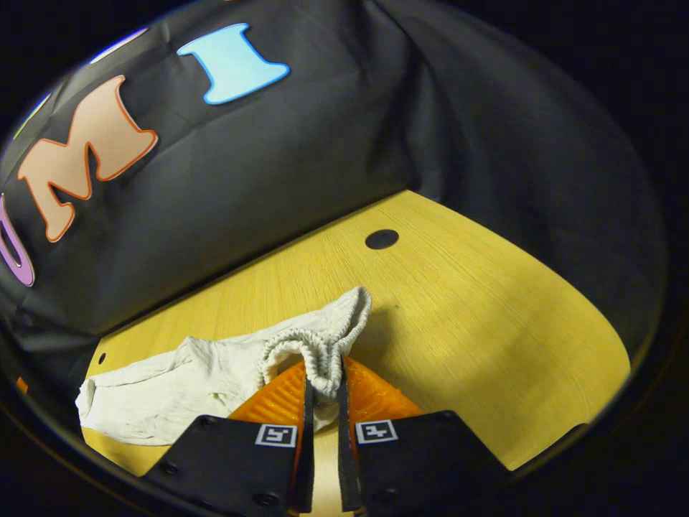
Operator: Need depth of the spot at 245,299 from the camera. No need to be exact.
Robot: About 34 cm.
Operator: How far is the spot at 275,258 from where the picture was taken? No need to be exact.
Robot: The depth is 42 cm.
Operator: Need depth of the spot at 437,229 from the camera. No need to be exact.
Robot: Depth: 34 cm.
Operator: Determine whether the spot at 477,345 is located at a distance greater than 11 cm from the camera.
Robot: yep
